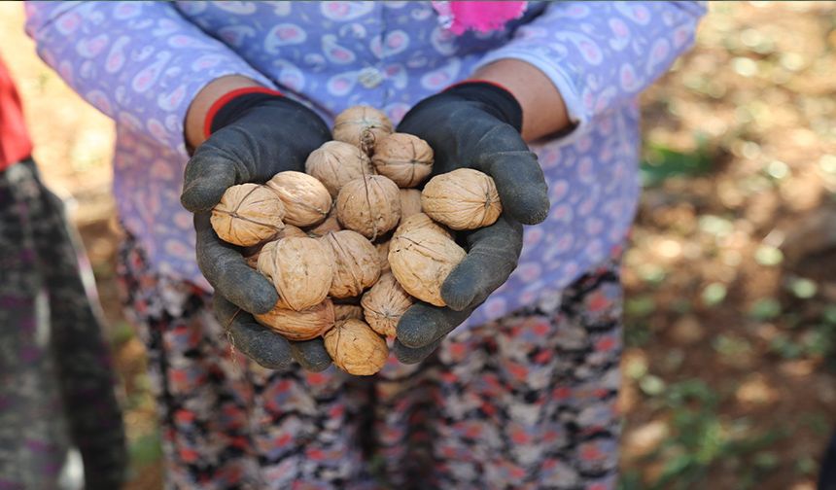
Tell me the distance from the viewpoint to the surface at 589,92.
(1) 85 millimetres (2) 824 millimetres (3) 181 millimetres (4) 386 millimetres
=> 2
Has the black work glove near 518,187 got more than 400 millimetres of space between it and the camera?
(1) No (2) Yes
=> 2
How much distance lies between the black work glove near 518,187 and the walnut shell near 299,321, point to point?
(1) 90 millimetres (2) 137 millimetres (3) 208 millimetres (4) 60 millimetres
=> 2
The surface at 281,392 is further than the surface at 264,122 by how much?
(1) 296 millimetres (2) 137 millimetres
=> 2
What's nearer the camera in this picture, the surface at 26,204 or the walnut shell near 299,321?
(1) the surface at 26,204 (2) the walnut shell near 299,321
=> 2
